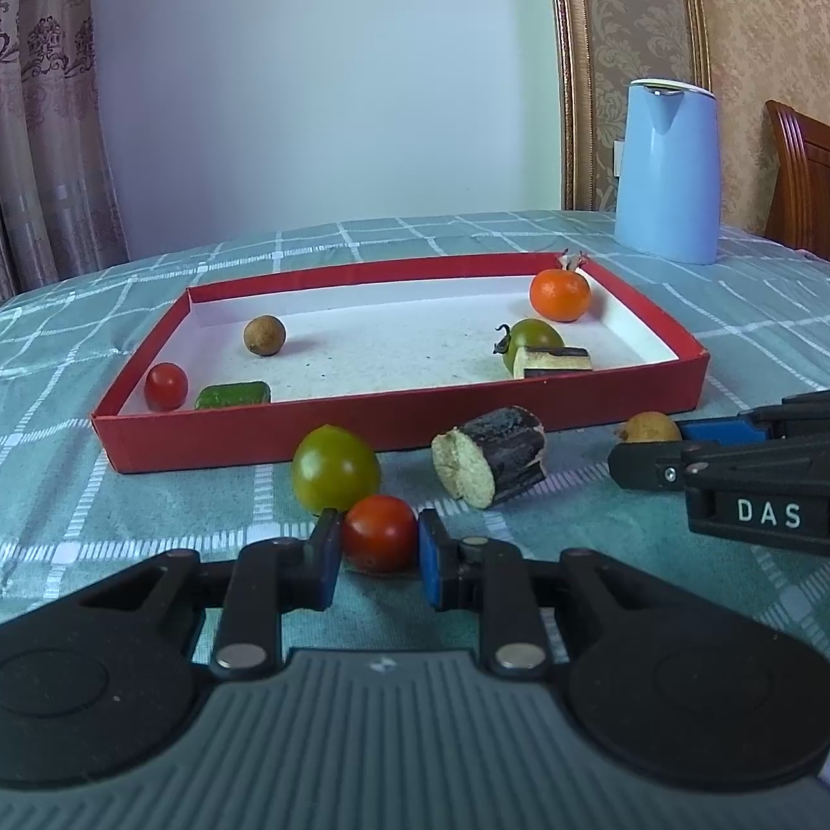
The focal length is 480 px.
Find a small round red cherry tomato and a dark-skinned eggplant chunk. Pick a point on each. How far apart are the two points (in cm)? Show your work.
Small round red cherry tomato: at (379, 532), depth ~ 14.0 cm
Dark-skinned eggplant chunk: at (491, 456), depth ~ 16.8 cm
Offset in the image plane ~ 4.5 cm
Depth offset = 16.8 - 14.0 = 2.8 cm
Total distance = sqrt(offset in the image plane**2 + depth offset**2) = sqrt(4.5**2 + 2.8**2) = 5.3 cm
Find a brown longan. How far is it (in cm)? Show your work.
Location: (264, 334)
Edges: (242, 335), (285, 335)
Size in pixels = 285 - 242 = 43 px
Actual size ~ 2.8 cm
Distance = focal length * actual size / size in pixels = 480 * 2.8 / 43 = 31.3 cm
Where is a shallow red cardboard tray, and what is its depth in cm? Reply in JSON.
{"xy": [395, 428], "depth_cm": 20.7}
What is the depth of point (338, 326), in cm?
33.6
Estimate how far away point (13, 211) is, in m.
0.76
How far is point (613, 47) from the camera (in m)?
0.77
